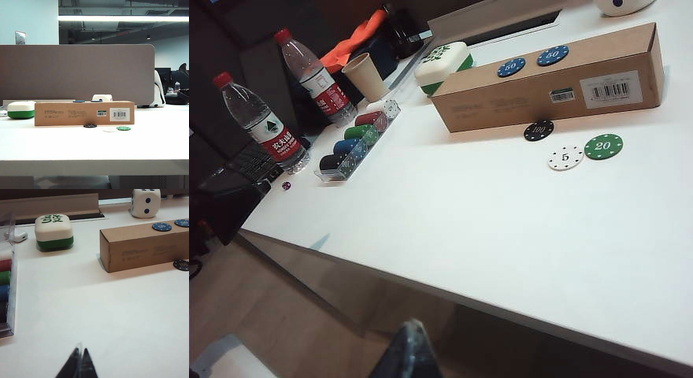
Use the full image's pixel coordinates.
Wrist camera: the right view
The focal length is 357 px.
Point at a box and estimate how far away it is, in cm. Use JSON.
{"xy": [551, 79], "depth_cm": 42.5}
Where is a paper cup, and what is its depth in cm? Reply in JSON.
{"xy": [365, 76], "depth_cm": 81.9}
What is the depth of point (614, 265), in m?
0.289
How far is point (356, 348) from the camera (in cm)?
118.8
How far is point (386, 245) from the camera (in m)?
0.449
